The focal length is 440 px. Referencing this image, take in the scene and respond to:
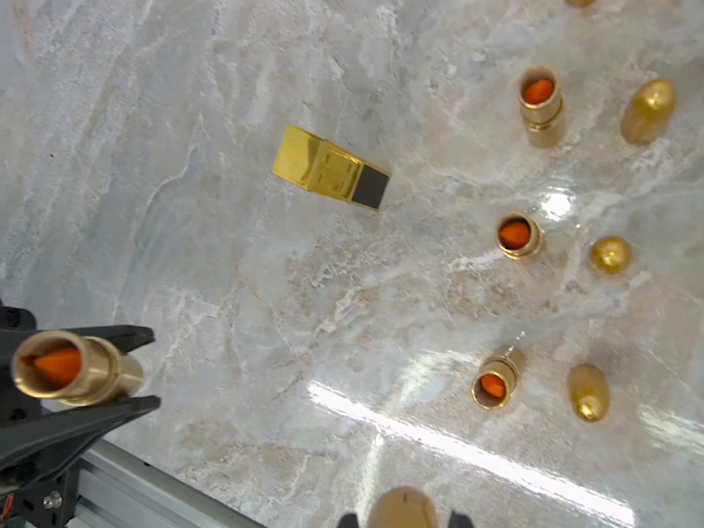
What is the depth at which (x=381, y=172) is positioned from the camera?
0.821ft

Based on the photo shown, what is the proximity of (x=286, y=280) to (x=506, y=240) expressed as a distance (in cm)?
16.3

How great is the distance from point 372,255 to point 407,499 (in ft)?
0.622

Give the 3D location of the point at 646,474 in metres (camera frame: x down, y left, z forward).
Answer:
(0.098, -0.147, 0.194)

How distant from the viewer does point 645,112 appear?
173 millimetres

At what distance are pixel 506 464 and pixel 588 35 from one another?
0.216 meters

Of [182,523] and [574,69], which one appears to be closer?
[574,69]

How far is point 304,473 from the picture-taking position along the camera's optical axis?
289 mm

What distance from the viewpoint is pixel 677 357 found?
0.621 feet

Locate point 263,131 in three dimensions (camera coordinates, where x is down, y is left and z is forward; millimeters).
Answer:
(-82, 57, 308)

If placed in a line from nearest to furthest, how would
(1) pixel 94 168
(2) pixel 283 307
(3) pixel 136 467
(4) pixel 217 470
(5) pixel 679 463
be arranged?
(5) pixel 679 463
(2) pixel 283 307
(4) pixel 217 470
(3) pixel 136 467
(1) pixel 94 168

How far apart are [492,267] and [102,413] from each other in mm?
183

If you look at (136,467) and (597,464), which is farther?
(136,467)

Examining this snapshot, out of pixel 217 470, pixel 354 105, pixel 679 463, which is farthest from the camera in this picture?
pixel 217 470

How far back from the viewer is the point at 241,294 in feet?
1.035

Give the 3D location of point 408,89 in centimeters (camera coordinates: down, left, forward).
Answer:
(-9.5, -3.5, 25.9)

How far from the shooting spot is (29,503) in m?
0.413

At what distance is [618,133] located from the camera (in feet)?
0.672

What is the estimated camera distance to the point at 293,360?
29.4 centimetres

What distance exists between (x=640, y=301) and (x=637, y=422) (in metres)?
0.057

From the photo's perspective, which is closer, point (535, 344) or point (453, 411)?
point (535, 344)

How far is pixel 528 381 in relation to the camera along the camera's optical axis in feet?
0.729
